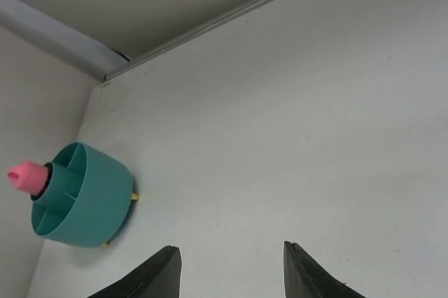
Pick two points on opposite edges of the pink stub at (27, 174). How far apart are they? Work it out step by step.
True size: about 3.9 cm
Edge pixels: (22, 190), (32, 162)
Size in pixels = sqrt((32 - 22)^2 + (190 - 162)^2) = 30 px
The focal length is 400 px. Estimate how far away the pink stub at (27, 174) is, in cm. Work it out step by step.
Depth = focal length * true size / size in pixels = 400 * 3.9 / 30 = 52.0 cm
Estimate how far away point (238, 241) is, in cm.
44.9
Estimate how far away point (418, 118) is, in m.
0.363
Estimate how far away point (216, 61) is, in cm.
60.1
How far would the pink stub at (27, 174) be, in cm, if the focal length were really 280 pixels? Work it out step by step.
Depth = focal length * true size / size in pixels = 280 * 3.9 / 30 = 36.4 cm
